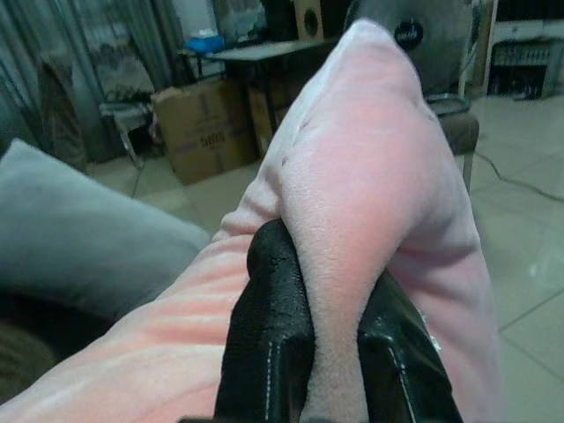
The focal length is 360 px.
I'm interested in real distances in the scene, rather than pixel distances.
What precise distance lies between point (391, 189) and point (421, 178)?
0.057 feet

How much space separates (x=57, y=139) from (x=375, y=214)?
1479 millimetres

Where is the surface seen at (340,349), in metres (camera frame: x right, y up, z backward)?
(0.009, -0.023, -0.059)

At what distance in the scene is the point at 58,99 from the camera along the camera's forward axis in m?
1.232

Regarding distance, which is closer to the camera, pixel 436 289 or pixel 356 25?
pixel 436 289

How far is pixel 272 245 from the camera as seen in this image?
6.9cm

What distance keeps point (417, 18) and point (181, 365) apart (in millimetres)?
1373

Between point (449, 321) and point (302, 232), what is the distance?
8.0 centimetres

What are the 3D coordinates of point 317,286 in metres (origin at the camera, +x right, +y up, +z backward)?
(0.006, -0.013, -0.061)

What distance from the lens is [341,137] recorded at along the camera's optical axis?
8.6 cm

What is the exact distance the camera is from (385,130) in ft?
0.306

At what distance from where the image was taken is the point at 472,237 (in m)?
0.130

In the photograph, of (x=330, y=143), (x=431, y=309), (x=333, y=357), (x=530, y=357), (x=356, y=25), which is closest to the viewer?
(x=333, y=357)

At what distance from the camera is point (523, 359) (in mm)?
903

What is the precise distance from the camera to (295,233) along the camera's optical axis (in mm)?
68

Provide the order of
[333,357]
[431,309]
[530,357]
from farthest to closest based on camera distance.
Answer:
[530,357] > [431,309] > [333,357]

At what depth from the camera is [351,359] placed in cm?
6.0

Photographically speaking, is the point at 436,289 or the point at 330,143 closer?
the point at 330,143

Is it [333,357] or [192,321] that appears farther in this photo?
[192,321]

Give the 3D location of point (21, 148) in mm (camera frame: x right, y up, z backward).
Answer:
(-462, 112, -632)

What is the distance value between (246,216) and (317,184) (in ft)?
0.275

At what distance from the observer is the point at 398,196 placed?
0.073 m

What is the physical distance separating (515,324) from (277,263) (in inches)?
45.45
